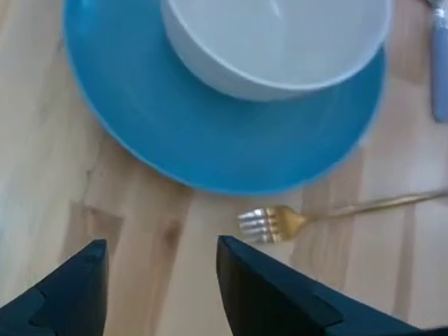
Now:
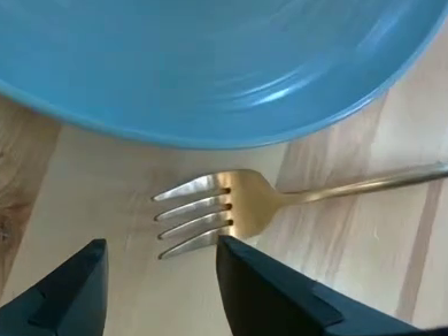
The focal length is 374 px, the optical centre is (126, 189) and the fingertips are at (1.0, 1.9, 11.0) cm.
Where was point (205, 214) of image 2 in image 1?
[262, 228]
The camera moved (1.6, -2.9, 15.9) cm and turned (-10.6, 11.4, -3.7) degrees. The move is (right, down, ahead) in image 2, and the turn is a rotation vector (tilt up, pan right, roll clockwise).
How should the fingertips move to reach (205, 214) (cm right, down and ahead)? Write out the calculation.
Same point in image 1: (262, 228)
Lens distortion: small
With the camera's turn undone = (262, 228) rotated by (10.6, -11.4, 3.7) degrees = (182, 164)
Disparity in y = 164 - 214 = -50 px
Pixels from centre = 164 - 189 = -25 px
Depth = (focal length × move down - pixels from centre × move ahead) / disparity = (374 × (-2.9) - (-25) × 15.9) / (-50) = (-1084.6 - (-397.5)) / (-50) = -687.1 / (-50) = 13.7 cm
Right of the camera = (x - centre x) × depth / focal length = (205 - 126) × 13.7 / 374 = 2.9 cm
Down from the camera = (y - centre y) × depth / focal length = (214 - 189) × 13.7 / 374 = 0.9 cm
Offset = (right, down, depth) - fingertips = (2.9, 0.9, 13.7) - (1.0, 1.9, 11.0) = (1.9, -1.0, 2.7) cm
Between the fingers? no
